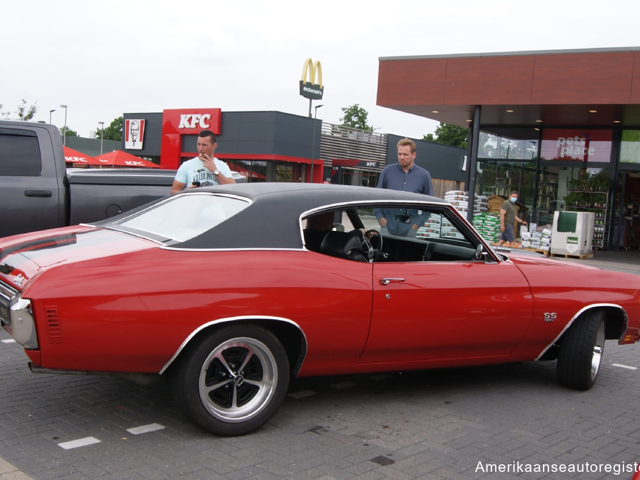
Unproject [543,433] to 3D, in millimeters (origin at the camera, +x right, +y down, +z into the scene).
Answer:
(1362, 1178, 4032)

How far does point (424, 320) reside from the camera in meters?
4.17

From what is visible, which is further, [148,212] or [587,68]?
[587,68]

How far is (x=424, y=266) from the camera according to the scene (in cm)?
431

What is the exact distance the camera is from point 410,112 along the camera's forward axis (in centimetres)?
1920

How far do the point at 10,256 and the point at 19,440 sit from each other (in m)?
1.08

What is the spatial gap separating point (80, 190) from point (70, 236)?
3098mm

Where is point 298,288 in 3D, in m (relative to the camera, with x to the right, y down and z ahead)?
(-0.12, 0.27, 3.74)

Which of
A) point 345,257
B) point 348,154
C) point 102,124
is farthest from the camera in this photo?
point 102,124

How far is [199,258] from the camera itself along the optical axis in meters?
3.58

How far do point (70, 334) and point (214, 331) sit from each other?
721mm

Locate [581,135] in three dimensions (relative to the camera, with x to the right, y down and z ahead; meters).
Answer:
(7.73, -3.10, 19.56)

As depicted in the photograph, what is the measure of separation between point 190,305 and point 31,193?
13.7ft

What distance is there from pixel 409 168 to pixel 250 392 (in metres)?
4.23

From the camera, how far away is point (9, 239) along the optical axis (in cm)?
440

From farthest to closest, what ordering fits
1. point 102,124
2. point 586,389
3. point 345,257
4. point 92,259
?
point 102,124 → point 586,389 → point 345,257 → point 92,259

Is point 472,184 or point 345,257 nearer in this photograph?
point 345,257

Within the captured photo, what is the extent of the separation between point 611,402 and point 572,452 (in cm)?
127

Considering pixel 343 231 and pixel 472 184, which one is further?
pixel 472 184

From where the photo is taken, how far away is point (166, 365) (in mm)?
3425

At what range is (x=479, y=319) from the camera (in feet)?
14.4

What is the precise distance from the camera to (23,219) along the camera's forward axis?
22.1 feet

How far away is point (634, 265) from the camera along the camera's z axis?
15952 mm
